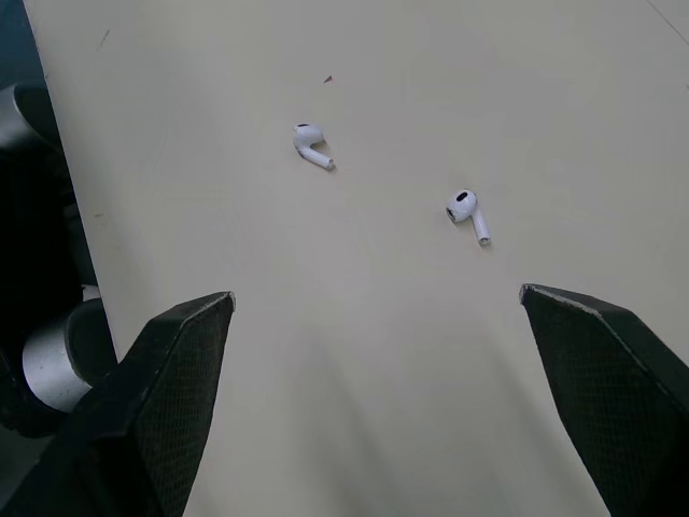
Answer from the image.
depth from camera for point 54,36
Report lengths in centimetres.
About 28.8 cm
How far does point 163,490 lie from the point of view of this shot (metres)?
About 0.064 m
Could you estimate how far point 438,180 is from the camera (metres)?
About 0.226 m
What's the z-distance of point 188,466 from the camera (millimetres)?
About 74 mm
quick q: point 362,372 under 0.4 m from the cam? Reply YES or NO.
YES
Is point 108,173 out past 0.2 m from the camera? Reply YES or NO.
YES
